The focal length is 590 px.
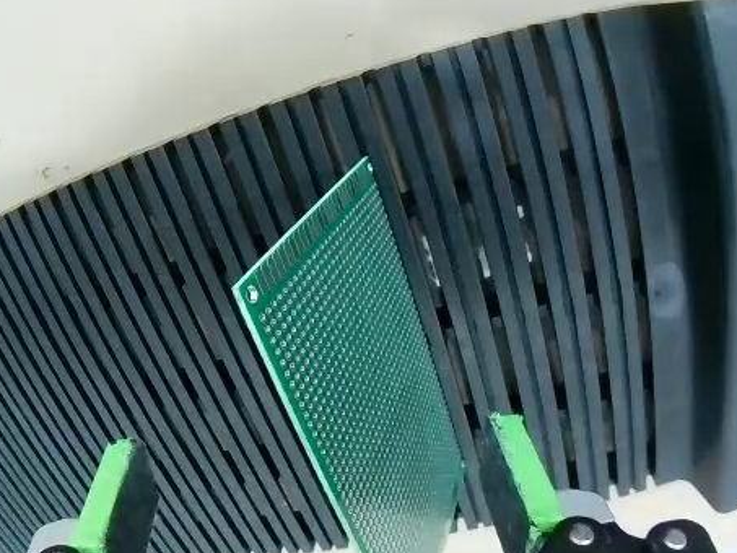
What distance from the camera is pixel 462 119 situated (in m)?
0.157

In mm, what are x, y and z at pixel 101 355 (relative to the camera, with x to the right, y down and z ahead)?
(-99, 29, 204)

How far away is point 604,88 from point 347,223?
3.24 inches

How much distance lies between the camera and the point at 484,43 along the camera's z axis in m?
0.152

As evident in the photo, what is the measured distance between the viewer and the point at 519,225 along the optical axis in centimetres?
16.9

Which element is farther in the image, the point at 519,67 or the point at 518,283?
the point at 518,283

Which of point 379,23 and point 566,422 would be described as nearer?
point 379,23

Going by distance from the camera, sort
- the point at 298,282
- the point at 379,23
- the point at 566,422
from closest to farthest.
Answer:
the point at 298,282 < the point at 379,23 < the point at 566,422

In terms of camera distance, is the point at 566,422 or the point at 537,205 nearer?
the point at 537,205

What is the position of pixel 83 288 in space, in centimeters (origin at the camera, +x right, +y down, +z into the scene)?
(-10.1, 0.4, 19.3)

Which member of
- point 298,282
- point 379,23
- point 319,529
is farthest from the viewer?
point 319,529

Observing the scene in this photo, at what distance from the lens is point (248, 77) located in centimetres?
17.9

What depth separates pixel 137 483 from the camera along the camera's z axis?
0.388ft

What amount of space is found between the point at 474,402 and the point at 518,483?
86mm

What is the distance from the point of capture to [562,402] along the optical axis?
0.641 ft

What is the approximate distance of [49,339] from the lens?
0.202 m

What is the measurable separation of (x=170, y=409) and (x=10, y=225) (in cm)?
9.2

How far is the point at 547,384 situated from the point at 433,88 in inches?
4.00

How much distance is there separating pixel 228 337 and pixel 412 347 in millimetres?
65

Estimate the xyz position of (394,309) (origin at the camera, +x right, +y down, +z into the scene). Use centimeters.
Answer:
(0.7, 0.9, 16.6)

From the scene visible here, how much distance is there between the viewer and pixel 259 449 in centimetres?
21.6

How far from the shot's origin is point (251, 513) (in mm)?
231

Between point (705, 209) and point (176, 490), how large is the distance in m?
0.223
